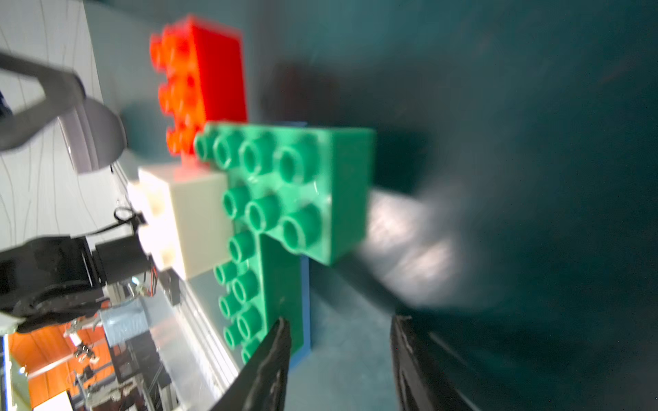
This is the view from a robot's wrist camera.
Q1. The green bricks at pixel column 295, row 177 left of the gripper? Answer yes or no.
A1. yes

